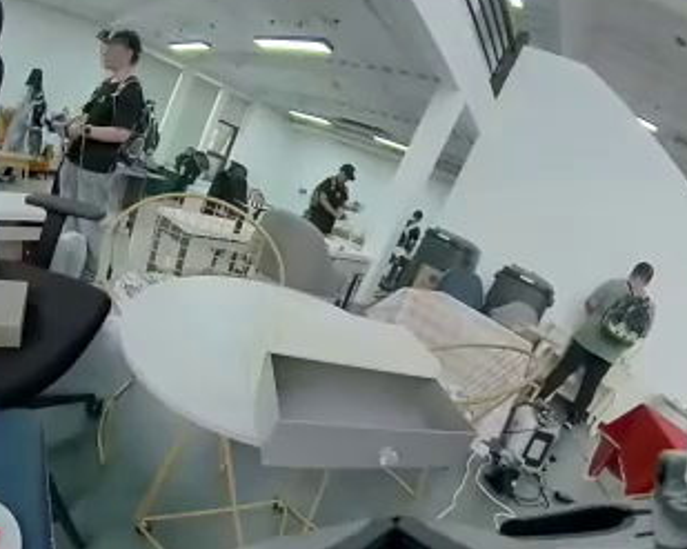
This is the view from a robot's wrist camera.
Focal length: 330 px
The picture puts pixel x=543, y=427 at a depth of 1.54 metres.
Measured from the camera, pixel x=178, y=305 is 0.52 metres away.
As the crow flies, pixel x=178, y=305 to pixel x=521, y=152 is 4.05 metres.
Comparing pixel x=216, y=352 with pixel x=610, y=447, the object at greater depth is pixel x=610, y=447.
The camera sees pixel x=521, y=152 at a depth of 3.55 metres.
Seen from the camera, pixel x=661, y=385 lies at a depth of 2.49 metres.
